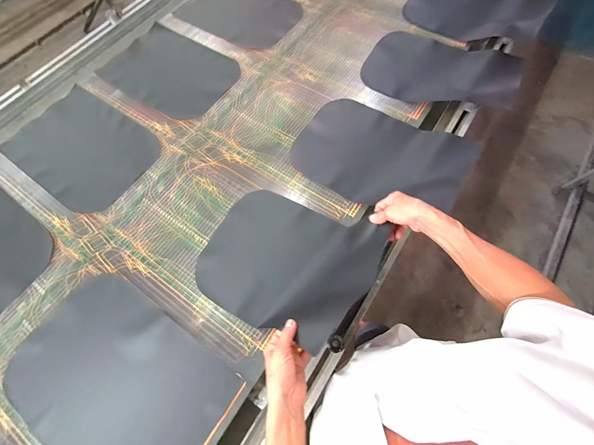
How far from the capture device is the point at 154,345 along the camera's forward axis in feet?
1.94

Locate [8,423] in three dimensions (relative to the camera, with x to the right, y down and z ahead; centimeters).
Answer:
(-61.1, 42.5, 53.1)

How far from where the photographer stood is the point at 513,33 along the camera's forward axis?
0.84m

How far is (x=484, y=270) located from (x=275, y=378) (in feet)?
1.20

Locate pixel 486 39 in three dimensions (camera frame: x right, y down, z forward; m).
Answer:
(0.657, -0.633, 0.870)

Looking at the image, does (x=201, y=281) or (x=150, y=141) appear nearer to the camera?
(x=201, y=281)

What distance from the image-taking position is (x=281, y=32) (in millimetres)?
952

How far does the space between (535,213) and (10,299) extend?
210.5cm

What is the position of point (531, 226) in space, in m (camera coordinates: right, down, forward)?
(1.215, 0.023, 1.304)

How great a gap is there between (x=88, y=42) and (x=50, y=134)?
0.40m

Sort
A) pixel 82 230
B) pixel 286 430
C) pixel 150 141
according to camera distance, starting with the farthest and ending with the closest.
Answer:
1. pixel 150 141
2. pixel 82 230
3. pixel 286 430

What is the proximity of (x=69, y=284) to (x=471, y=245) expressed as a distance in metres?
0.88

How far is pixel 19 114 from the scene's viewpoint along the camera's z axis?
0.78 metres

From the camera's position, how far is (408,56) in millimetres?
852

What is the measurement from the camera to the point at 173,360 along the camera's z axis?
58.0 cm

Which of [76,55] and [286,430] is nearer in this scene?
[286,430]

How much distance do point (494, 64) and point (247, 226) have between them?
889mm

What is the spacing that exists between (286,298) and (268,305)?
45 mm

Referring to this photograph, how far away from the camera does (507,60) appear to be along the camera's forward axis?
76.0cm

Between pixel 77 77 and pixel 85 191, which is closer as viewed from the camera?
pixel 85 191

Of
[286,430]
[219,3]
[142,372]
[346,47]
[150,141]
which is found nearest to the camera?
[286,430]

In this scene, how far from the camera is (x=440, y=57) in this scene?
837 mm

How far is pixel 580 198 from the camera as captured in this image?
1.23 m
